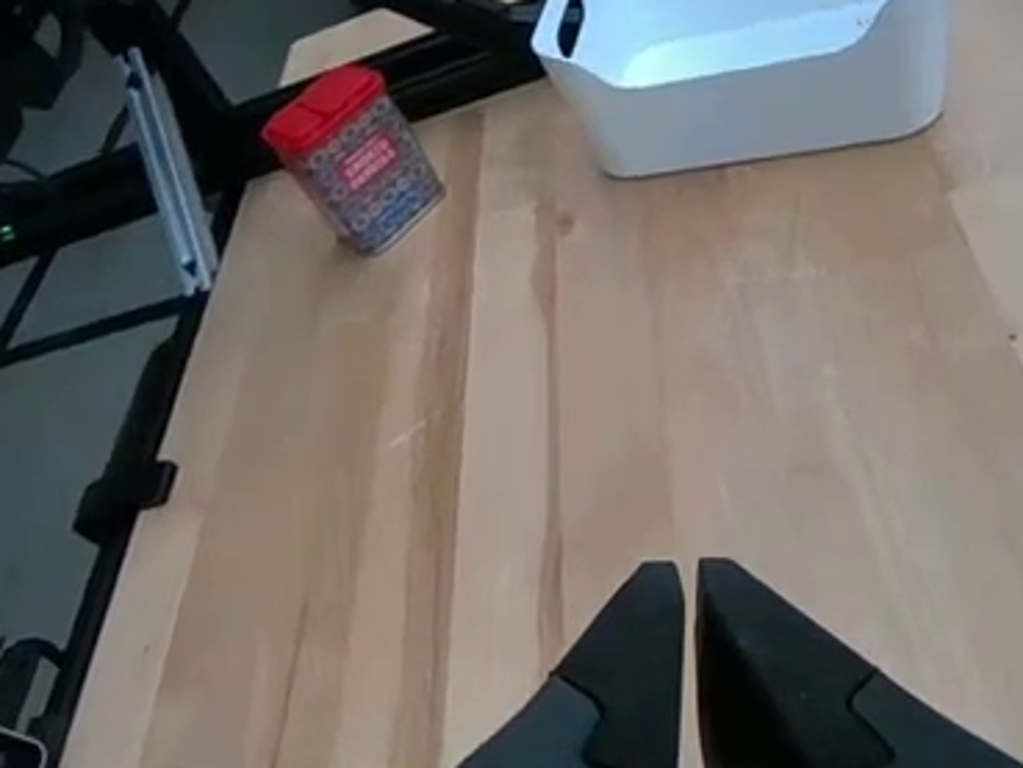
Of the two sideways gaps around the black frame rails at 209,120, is the gap to the left border the smaller one?
A. no B. yes
B.
To get the black frame rails at 209,120 more centred, should the arm rotate the camera a bit left?
A. yes B. no
A.
